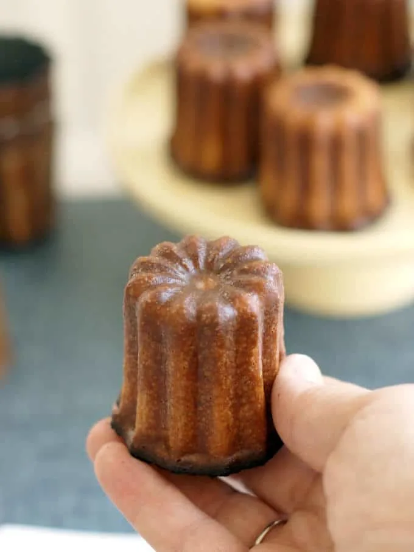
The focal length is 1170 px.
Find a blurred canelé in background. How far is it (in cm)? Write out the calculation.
Position in the image: (322, 150)
Edge pixels: (321, 67), (325, 229)
Size in pixels = sqrt((325 - 321)^2 + (229 - 67)^2) = 162 px
Physical size ≈ 6.0 cm
Depth = focal length * physical size / size in pixels = 1170 * 6.0 / 162 = 43.3 cm
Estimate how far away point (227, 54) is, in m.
0.467
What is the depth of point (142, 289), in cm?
30.2
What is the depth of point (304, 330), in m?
0.505
